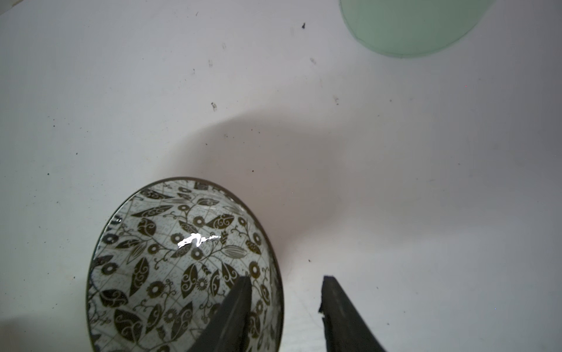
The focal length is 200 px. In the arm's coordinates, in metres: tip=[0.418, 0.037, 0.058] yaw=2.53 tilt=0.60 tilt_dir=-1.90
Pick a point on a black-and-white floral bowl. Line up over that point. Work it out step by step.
Black-and-white floral bowl: pixel (182, 258)
Where the gripper would land: (284, 287)
Offset right in the image: about -0.090 m
Offset up in the image: about -0.004 m
Image right, in the arm's axes = (cos(yaw), sin(yaw)) = (cos(2.53), sin(2.53)) = (-0.819, 0.574)
Image up, in the arm's axes = (-sin(yaw), cos(yaw)) = (-0.574, -0.819)
Move = offset right * image right + offset up * image up = -0.090 * (-0.819, 0.574) + (-0.004) * (-0.574, -0.819) = (0.076, -0.048) m
New position = tip + move = (0.418, 0.037) + (0.076, -0.048) = (0.494, -0.011) m
Length of the move = sqrt(0.076^2 + (-0.048)^2) = 0.090 m
Lined up to begin with (within 0.02 m)? 0.090 >= 0.02, so no
